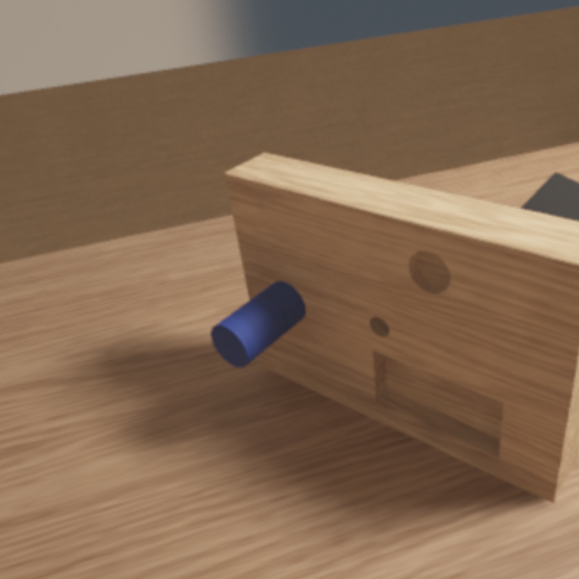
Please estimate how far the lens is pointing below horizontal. 33 degrees.
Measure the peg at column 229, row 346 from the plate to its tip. 1.6 inches.
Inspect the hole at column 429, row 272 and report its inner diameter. 0.7 inches.
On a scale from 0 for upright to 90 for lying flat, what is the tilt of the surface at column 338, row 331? 0 degrees.
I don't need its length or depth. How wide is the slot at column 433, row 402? 1.3 inches.
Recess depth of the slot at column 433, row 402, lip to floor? 0.4 inches.
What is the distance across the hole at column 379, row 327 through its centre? 0.4 inches.
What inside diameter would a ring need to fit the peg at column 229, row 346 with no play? 0.9 inches.
